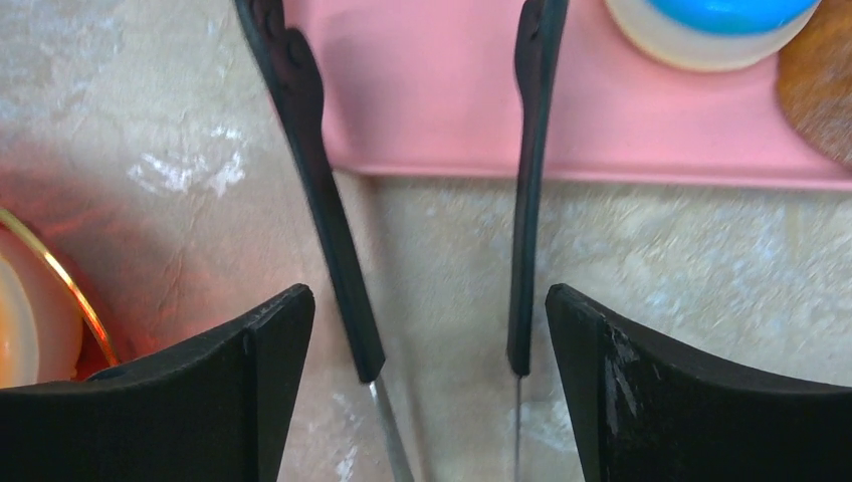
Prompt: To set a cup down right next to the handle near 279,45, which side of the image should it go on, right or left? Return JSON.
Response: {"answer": "left"}

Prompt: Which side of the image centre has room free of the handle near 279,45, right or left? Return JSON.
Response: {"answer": "right"}

